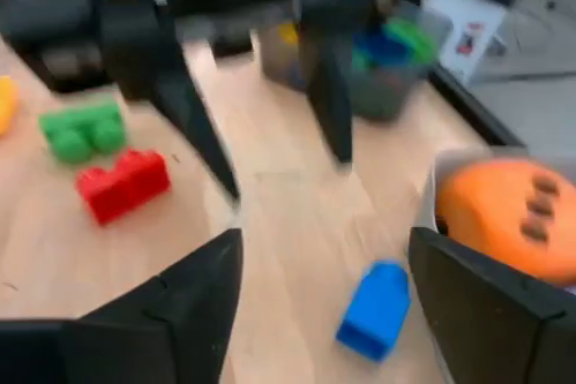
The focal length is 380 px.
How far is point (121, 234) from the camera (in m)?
0.277
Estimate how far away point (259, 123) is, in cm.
38.5
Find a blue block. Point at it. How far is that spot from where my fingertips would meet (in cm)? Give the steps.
Where the fingertips would meet: at (325, 242), depth ~ 10.9 cm
Blue block: at (371, 326), depth ~ 21.4 cm
Forward = object depth - fingertip depth = 21.4 - 10.9 = 10.5 cm
Right of the fingertips ~ 3.7 cm
Down from the fingertips ~ 6.7 cm
Distance = sqrt(forward**2 + right**2 + down**2) = sqrt(10.5**2 + 3.7**2 + 6.7**2) = 13.0 cm
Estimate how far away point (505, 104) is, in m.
2.153
